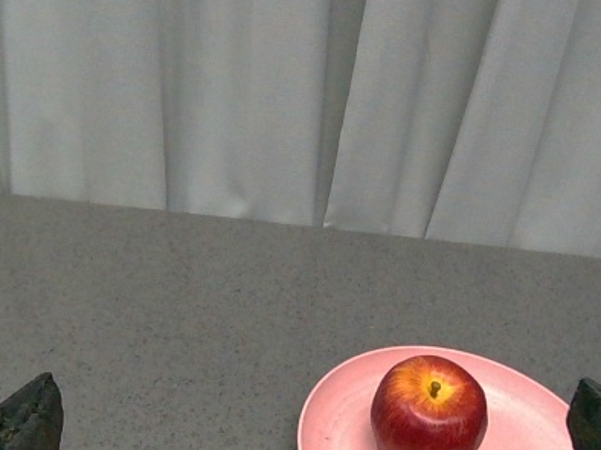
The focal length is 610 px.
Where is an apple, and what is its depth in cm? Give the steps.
Pixel: (429, 417)
Endpoints: (378, 384), (476, 449)
Apparent size = sqrt((476 - 378)^2 + (449 - 384)^2) = 118 px
Real size ≈ 7.6 cm
Distance = focal length * real size / apparent size = 610 * 7.6 / 118 = 39.3 cm
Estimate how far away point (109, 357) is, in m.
0.53
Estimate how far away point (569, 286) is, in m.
0.68
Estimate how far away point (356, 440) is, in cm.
46.1
